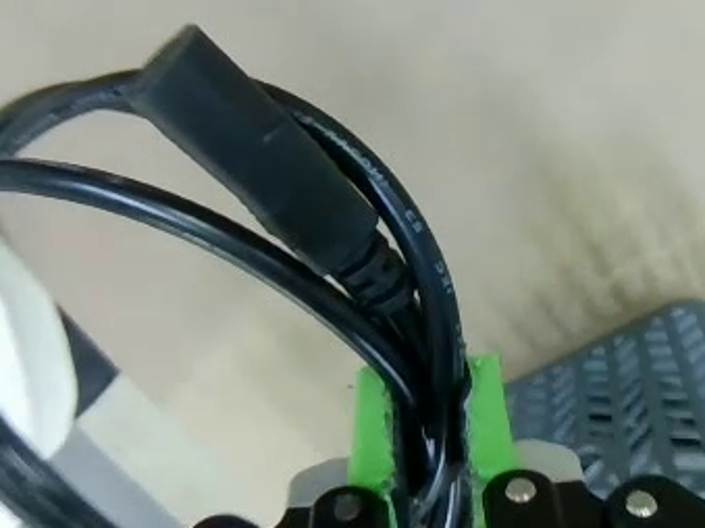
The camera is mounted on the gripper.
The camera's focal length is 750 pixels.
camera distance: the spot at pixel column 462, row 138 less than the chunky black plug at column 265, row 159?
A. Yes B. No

B. No

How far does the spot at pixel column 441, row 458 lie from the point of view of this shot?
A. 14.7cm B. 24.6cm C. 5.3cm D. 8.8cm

A. 14.7cm

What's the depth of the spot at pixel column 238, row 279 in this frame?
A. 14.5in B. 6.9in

A. 14.5in

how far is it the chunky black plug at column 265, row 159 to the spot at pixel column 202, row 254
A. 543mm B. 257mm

B. 257mm

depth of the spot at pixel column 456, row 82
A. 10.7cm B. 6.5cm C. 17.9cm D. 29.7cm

D. 29.7cm

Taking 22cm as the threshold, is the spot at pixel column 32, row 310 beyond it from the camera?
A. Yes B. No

A. Yes

